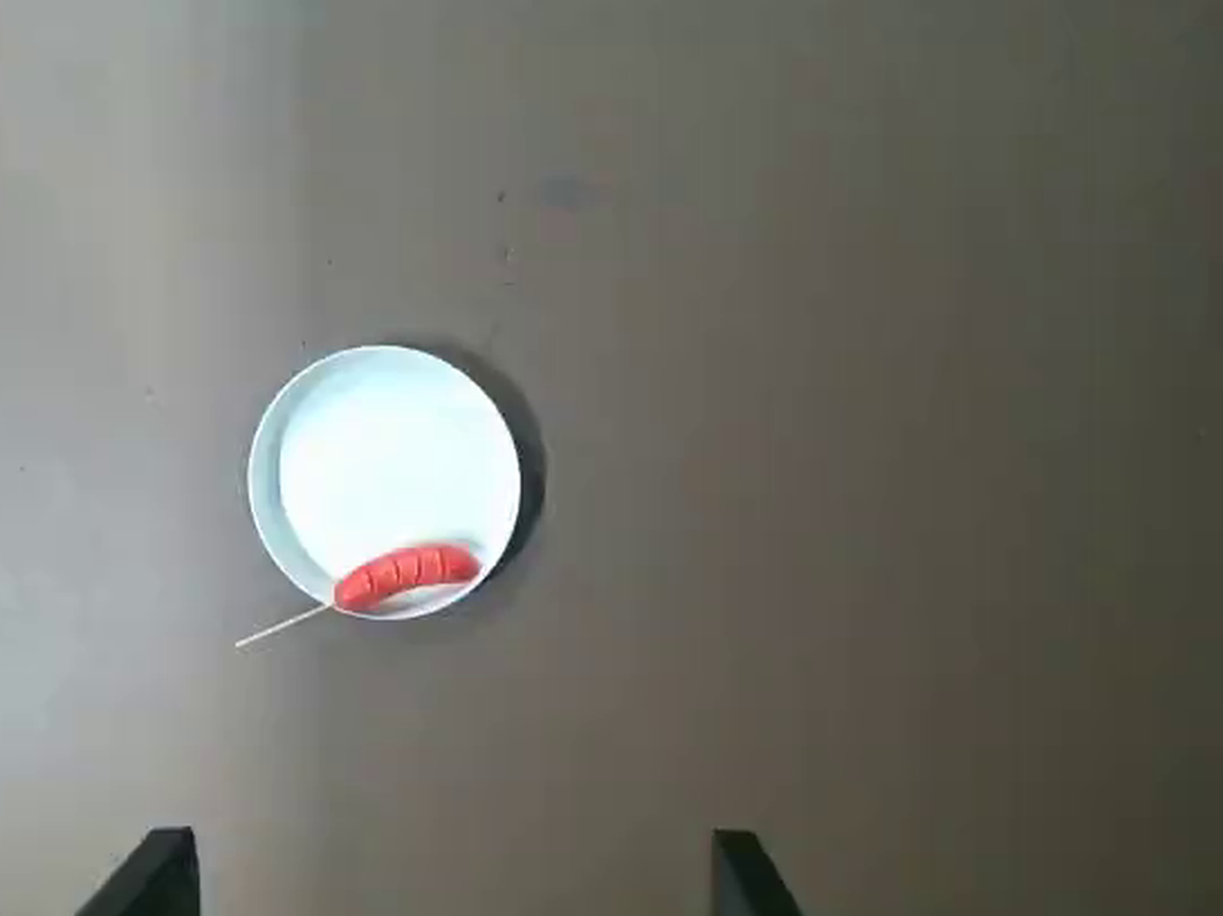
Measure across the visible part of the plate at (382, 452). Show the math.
Actual size ≈ 18.6 cm
Opposite edges: (383, 346), (383, 618)
Size in pixels = 618 - 346 = 272 px
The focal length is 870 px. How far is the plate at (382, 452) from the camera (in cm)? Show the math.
Depth = focal length × actual size / size in pixels = 870 × 18.6 / 272 = 59.5 cm
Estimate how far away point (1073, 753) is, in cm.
60.7
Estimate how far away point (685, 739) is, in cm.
62.1
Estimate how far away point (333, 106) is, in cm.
56.8
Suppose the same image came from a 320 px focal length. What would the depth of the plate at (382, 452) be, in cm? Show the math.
Depth = focal length × actual size / size in pixels = 320 × 18.6 / 272 = 21.9 cm
